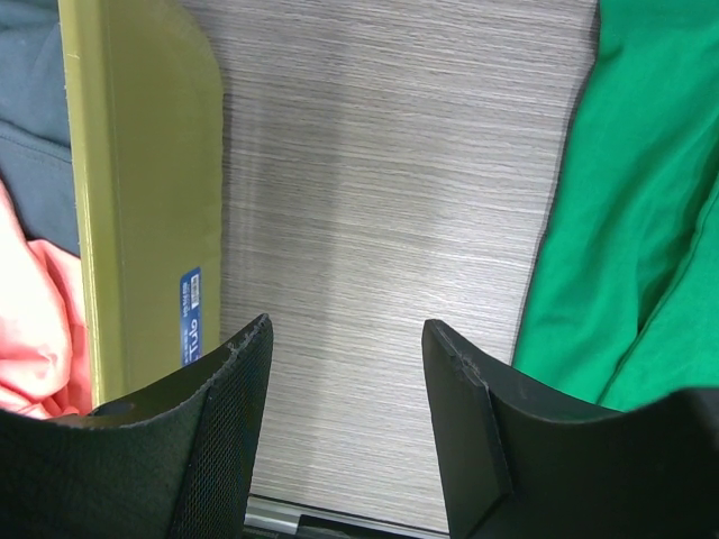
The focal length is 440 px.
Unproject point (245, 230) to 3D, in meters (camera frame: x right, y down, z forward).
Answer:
(-0.080, -0.029, 0.309)

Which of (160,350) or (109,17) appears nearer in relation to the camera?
(109,17)

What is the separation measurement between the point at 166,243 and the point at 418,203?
0.161m

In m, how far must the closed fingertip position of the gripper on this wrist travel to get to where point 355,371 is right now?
0.184

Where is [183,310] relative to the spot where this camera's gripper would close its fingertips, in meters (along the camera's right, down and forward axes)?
(-0.088, 0.002, 0.079)

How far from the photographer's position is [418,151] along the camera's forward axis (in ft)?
0.942

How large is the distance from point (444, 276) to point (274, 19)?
0.655 feet

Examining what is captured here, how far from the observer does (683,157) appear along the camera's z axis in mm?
266

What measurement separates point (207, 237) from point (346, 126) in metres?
0.114

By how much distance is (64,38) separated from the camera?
5.11 inches

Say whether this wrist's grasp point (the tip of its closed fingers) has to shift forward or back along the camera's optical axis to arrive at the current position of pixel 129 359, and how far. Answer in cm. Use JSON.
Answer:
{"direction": "forward", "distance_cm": 2.0}

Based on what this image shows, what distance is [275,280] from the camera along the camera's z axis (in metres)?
0.315

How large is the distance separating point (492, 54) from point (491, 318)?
0.171m

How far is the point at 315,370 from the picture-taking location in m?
0.328

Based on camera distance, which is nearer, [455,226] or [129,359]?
[129,359]

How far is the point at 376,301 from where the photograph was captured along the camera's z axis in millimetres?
312

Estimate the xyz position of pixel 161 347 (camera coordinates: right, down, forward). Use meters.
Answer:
(-0.092, 0.035, 0.202)

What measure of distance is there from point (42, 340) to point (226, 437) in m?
0.200

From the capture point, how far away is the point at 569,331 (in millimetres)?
298

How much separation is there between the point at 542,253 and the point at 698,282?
98mm

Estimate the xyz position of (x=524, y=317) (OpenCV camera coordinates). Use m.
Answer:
(0.113, 0.031, 0.303)

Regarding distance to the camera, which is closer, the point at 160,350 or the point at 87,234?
the point at 87,234

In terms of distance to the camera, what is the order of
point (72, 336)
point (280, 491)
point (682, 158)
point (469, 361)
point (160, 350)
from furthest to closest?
point (280, 491) → point (682, 158) → point (72, 336) → point (160, 350) → point (469, 361)

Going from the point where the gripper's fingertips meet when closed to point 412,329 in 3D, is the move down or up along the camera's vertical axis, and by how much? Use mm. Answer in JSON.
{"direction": "down", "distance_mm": 23}

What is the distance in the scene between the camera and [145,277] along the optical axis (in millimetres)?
180

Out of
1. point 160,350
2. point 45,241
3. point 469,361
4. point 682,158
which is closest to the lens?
point 469,361

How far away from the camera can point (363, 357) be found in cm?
32.2
